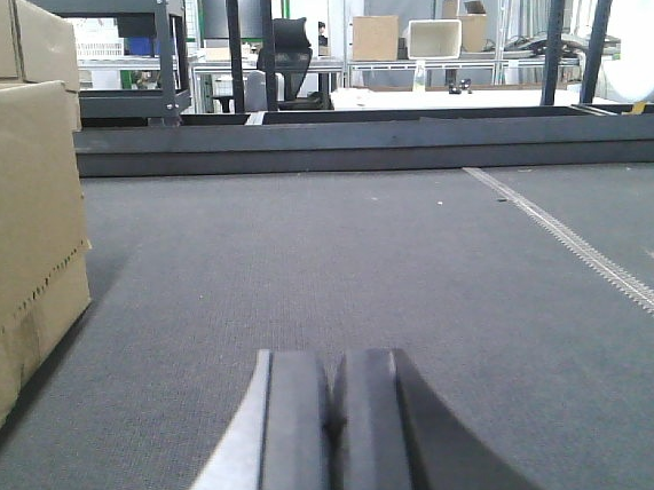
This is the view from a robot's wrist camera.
[INFO] the dark rail seen at (371, 145) rearward offset from the spot at pixel (135, 481): 65 centimetres.
[INFO] the spot at pixel (87, 365) rearward offset from the spot at pixel (34, 460): 9 centimetres.
[INFO] the spot at pixel (495, 265) rearward offset from the spot at pixel (54, 274): 16 centimetres.
[INFO] the spot at pixel (616, 163) rearward offset from the spot at pixel (133, 194): 16 centimetres.
